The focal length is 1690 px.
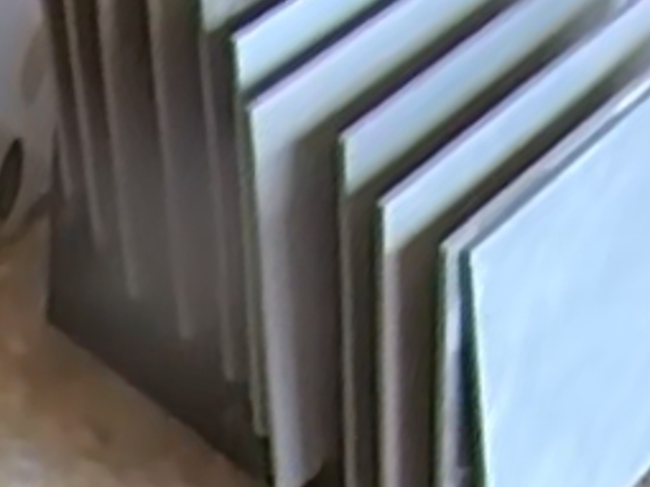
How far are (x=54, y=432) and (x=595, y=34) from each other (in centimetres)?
63.7

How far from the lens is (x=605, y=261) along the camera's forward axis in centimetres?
135.9

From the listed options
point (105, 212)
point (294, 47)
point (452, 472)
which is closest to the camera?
point (294, 47)

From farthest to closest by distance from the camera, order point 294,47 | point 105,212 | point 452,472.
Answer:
1. point 105,212
2. point 452,472
3. point 294,47

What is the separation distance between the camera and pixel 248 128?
1.194 m

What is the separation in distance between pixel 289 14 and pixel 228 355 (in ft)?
1.094

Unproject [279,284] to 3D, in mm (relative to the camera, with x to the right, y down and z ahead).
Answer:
(-36, 31, 1299)

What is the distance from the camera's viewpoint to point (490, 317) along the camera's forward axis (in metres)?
1.219

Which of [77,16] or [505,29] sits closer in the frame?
[505,29]

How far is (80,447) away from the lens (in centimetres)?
156.5

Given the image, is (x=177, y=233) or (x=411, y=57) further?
(x=177, y=233)

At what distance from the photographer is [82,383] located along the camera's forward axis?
1.606 meters

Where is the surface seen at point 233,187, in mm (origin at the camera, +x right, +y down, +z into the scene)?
(-70, -43, 1279)

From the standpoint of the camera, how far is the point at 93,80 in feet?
4.618

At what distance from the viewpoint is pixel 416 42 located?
48.71 inches

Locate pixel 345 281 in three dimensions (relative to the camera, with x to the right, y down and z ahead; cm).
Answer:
(1.5, 2.8, 125.1)

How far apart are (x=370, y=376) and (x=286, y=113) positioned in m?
0.236

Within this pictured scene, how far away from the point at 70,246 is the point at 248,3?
0.435m

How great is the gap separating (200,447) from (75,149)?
29.8 cm

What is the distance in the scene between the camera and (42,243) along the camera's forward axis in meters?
1.614

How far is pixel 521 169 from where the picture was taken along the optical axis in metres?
1.219

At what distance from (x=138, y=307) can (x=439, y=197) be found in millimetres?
368
